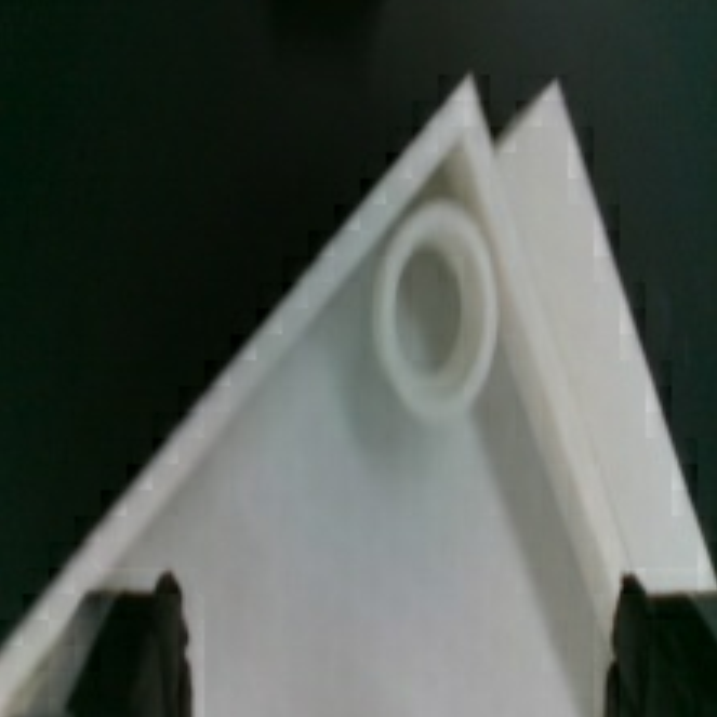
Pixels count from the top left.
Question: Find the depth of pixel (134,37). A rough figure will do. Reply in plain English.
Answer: Looks like 16 centimeters.

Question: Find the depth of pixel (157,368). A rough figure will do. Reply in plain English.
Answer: Looks like 16 centimeters.

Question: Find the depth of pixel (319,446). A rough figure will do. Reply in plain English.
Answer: Looks like 17 centimeters.

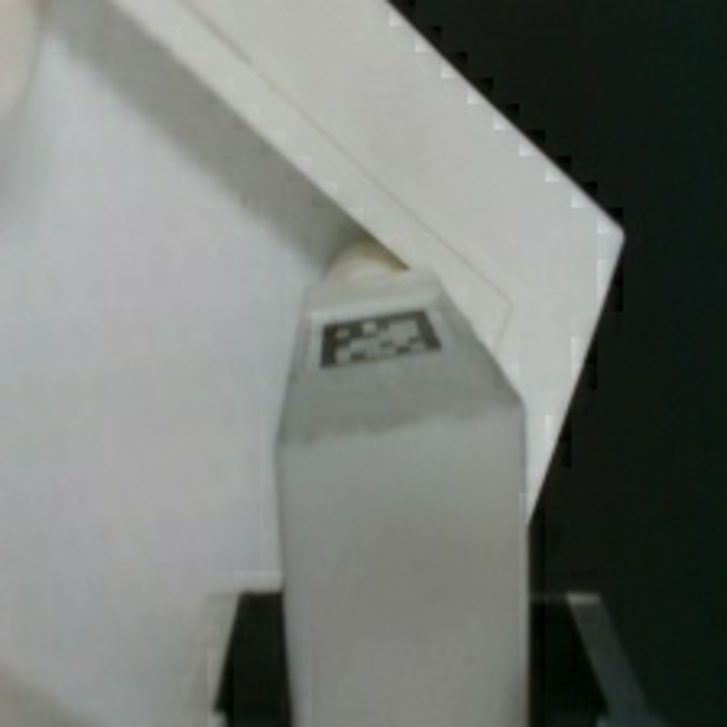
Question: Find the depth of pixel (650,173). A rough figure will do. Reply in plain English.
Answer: Looks like 15 centimeters.

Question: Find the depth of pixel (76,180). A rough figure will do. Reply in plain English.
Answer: Looks like 14 centimeters.

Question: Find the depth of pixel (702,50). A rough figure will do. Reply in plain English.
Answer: Looks like 14 centimeters.

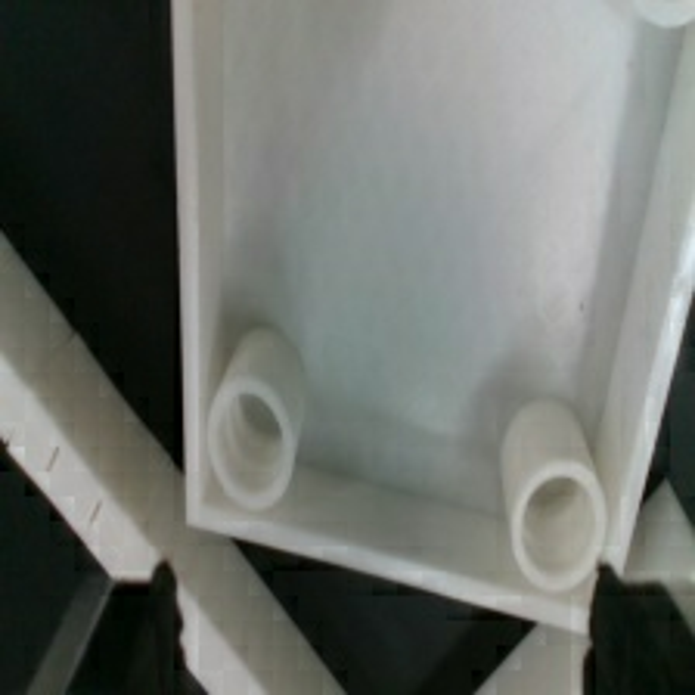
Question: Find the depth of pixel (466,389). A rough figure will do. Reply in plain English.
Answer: Looks like 20 centimeters.

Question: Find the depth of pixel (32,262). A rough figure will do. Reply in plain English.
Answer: Looks like 21 centimeters.

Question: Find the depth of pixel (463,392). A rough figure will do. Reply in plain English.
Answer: Looks like 20 centimeters.

